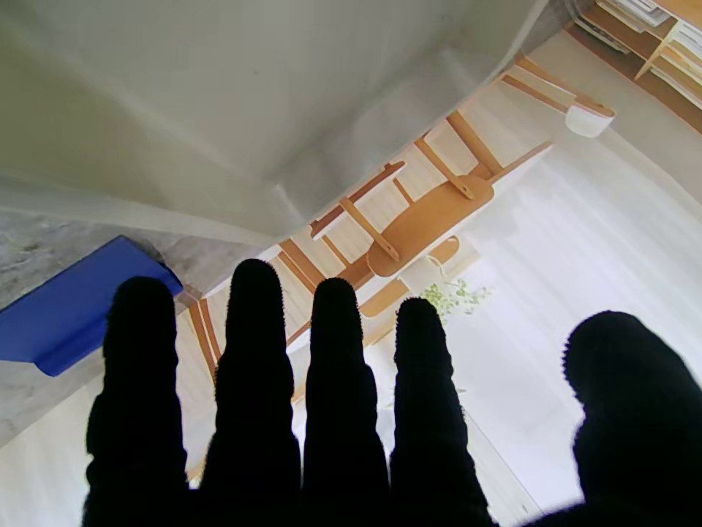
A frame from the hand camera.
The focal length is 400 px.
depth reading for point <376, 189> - 52.3 centimeters
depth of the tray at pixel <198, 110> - 18.0 centimeters
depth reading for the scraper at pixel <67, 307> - 25.3 centimeters
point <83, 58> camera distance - 12.1 centimeters
